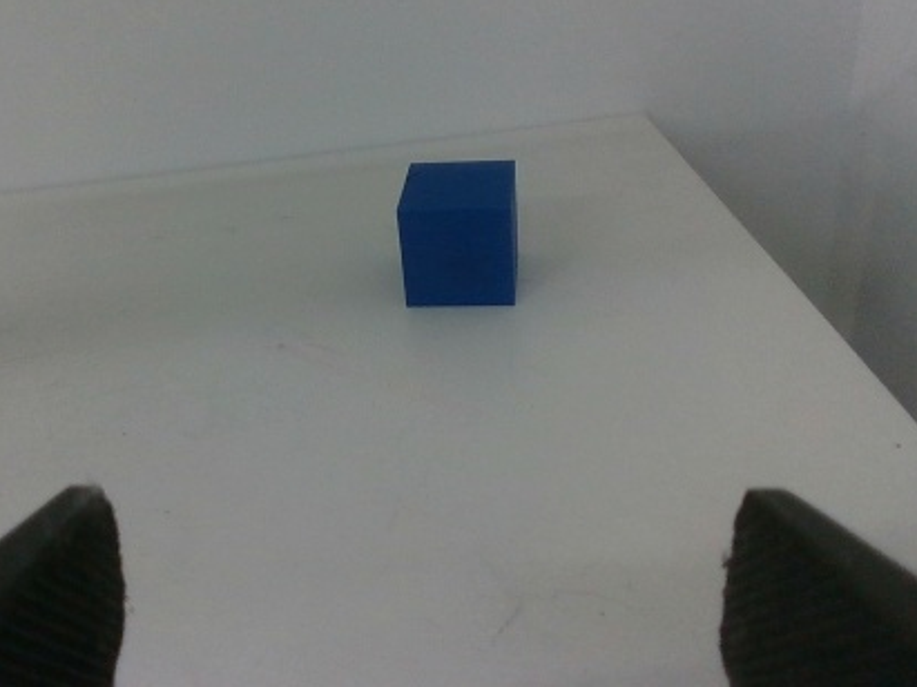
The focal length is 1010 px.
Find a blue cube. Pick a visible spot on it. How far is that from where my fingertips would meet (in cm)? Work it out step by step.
Where the fingertips would meet: at (420, 562), depth ≈ 11.9 cm
Blue cube: at (458, 233), depth ≈ 43.2 cm
Forward = object depth - fingertip depth = 43.2 - 11.9 = 31.3 cm
Right of the fingertips ≈ 3.6 cm
Down from the fingertips ≈ -5.7 cm
Total distance = √(forward² + right² + down²) = √(31.3² + 3.6² + (-5.7)²) = 32.0 cm
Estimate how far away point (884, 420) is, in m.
0.355
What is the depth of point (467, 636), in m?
0.292
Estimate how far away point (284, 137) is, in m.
0.633
